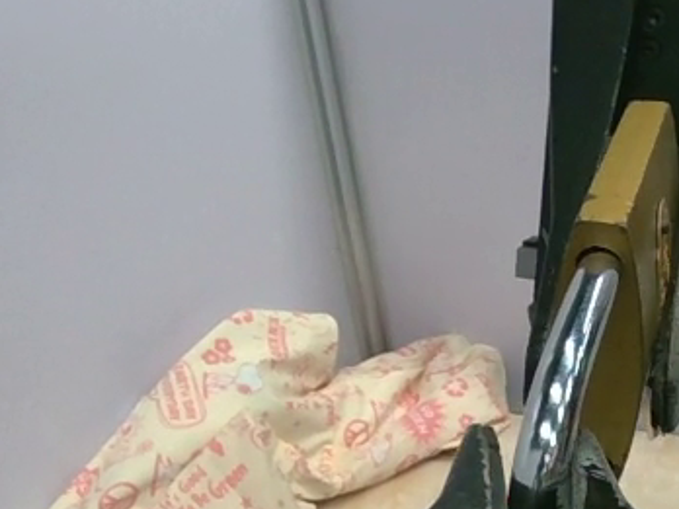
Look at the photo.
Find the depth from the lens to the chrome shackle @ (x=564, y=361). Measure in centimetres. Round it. approximately 12 cm
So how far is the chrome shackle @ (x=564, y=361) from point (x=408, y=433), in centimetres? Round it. approximately 73 cm
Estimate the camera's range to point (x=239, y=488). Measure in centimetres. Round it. approximately 72 cm
